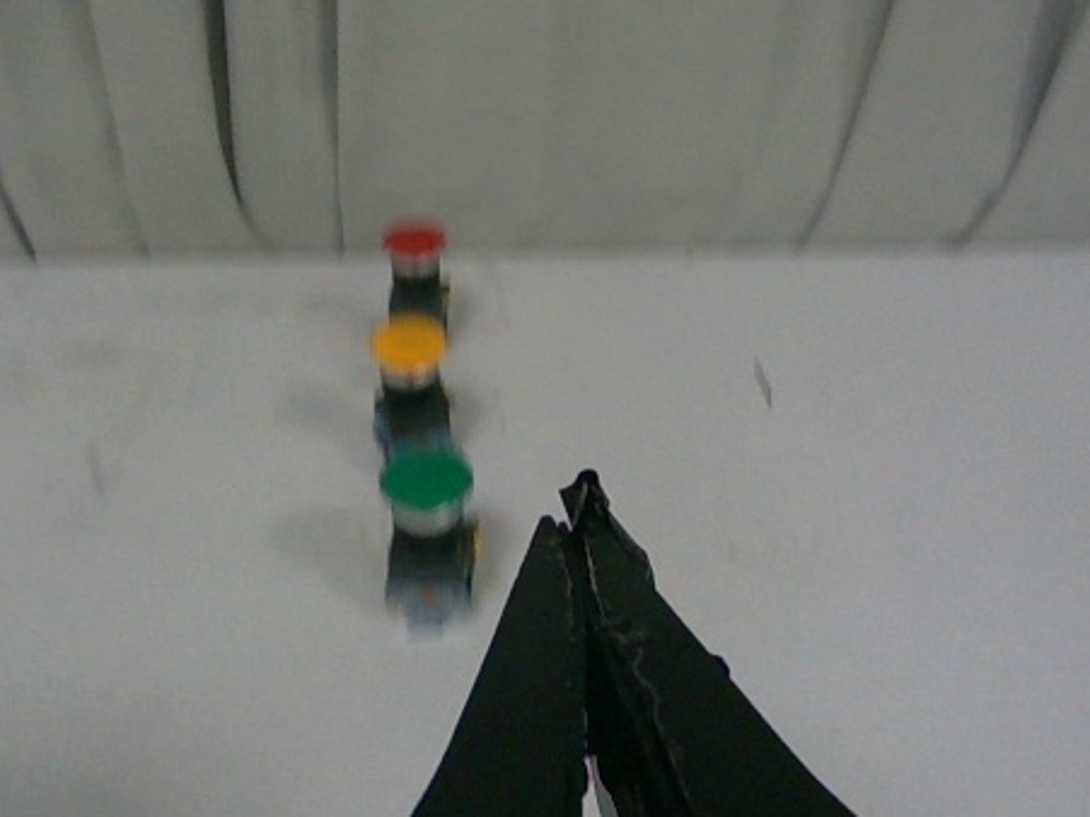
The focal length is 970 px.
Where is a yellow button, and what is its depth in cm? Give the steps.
Position in the image: (412, 342)
Edge pixels: (373, 345), (445, 345)
Size in pixels = 445 - 373 = 72 px
True size ≈ 3.5 cm
Depth = focal length × true size / size in pixels = 970 × 3.5 / 72 = 47.2 cm
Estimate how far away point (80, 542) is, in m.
0.46
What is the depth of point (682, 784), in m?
0.06
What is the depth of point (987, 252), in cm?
69.1
